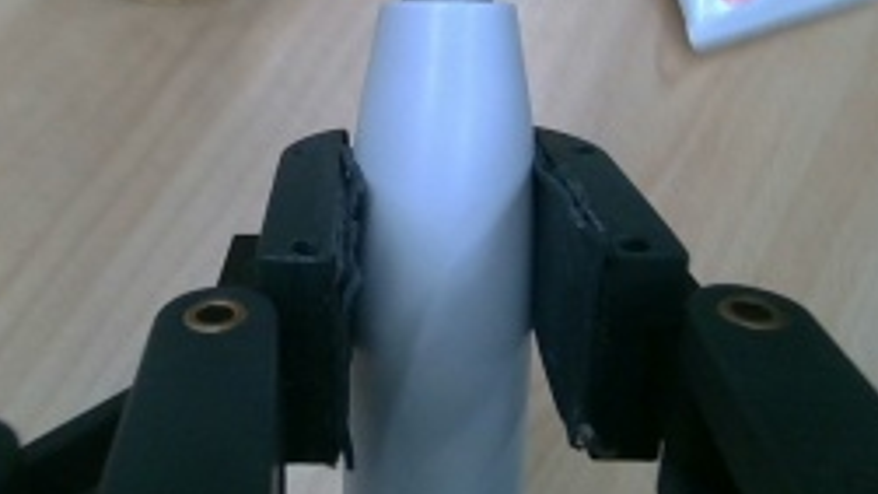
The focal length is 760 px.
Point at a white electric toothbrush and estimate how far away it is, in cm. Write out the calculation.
Location: (445, 110)
Edges: (357, 148), (529, 154)
Size in pixels = √((529 - 357)² + (154 - 148)²) = 172 px
True size ≈ 2.1 cm
Depth = focal length · true size / size in pixels = 760 · 2.1 / 172 = 9.3 cm
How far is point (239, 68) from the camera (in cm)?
23.4
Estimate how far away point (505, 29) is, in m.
0.09
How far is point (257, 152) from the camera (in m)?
0.22
